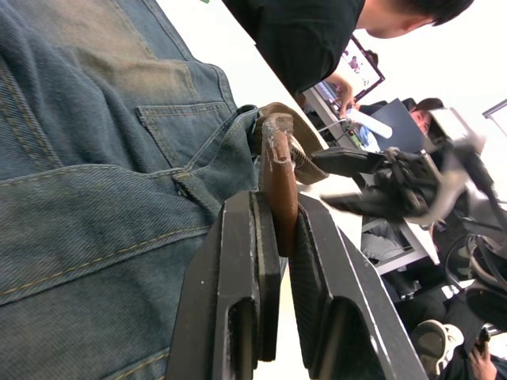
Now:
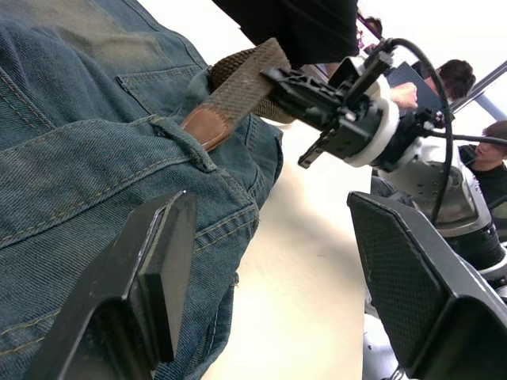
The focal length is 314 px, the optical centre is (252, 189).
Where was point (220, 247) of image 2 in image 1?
hidden
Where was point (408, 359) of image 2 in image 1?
on the gripper
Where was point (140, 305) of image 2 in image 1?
on the gripper
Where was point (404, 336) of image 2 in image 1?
on the gripper
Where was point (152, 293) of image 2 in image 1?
on the gripper
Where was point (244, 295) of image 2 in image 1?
hidden
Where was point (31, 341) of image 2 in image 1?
out of view
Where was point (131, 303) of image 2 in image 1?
on the gripper
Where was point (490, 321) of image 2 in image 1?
on the gripper
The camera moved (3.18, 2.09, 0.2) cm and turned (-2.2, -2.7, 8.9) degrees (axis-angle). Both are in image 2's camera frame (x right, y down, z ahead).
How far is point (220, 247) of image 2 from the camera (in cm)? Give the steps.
In image 1: hidden, so can't triangulate
Depth by eye ≈ 17.3 cm
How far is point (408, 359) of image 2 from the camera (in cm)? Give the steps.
In image 1: it moves with the camera, so can't triangulate
Depth by eye ≈ 6.3 cm
